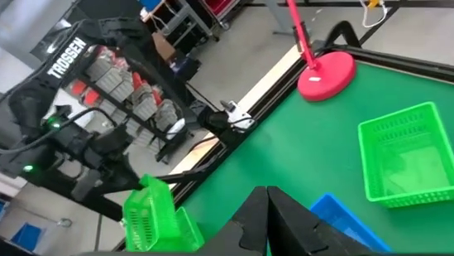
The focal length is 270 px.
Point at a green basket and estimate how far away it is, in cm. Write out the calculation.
Pixel: (412, 170)
Edge pixels: (391, 114), (420, 203)
Size in pixels = sqrt((420 - 391)^2 + (203 - 114)^2) = 94 px
Physical size ≈ 14.7 cm
Depth = focal length * physical size / size in pixels = 270 * 14.7 / 94 = 42.2 cm
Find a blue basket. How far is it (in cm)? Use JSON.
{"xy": [329, 208], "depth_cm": 41.6}
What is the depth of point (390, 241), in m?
0.379
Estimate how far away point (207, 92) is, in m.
3.065
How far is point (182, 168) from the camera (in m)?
0.856
